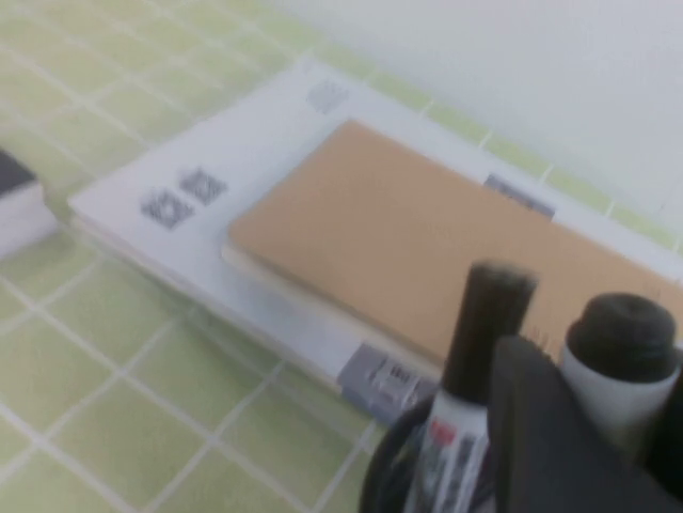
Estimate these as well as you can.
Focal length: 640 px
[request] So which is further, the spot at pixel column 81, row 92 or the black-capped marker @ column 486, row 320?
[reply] The spot at pixel column 81, row 92 is deeper.
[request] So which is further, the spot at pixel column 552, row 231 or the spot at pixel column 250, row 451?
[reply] The spot at pixel column 552, row 231 is deeper.
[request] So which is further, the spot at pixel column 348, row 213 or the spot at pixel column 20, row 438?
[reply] The spot at pixel column 348, row 213 is deeper.
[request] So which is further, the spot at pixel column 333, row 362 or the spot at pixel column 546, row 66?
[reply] The spot at pixel column 546, row 66 is deeper.
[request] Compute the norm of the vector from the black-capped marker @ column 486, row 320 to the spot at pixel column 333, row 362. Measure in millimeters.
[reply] My estimate is 128 millimetres.
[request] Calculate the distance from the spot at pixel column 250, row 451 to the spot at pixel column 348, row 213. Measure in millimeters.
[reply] I'd say 129 millimetres.
